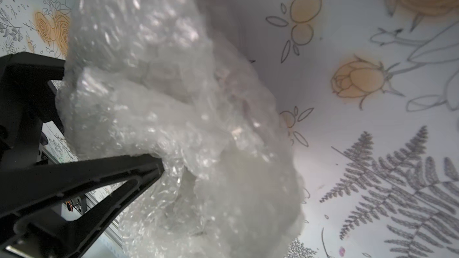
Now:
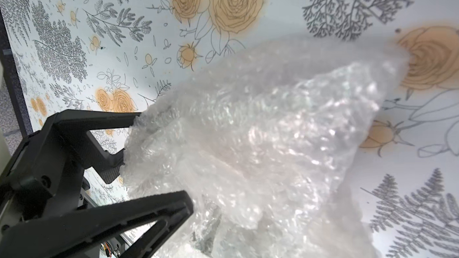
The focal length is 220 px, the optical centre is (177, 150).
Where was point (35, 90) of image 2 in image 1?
out of view
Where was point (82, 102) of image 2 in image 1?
[20, 31]
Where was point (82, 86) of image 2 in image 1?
[16, 6]
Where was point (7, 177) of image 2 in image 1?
moved
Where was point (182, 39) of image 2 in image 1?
out of view
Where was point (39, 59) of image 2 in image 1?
out of view
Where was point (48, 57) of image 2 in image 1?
out of view
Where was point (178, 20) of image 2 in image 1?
out of view
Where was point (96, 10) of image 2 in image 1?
out of view
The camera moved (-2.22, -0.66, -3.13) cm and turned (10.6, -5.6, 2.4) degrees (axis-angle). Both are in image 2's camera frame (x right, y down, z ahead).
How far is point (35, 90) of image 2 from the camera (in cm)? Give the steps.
In image 1: out of view, so can't triangulate
Estimated depth ≈ 43.4 cm
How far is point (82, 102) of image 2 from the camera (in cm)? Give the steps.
In image 1: (20, 31)
Lens distortion: small, but non-square pixels can throw off triangulation
Estimated depth ≈ 33.1 cm
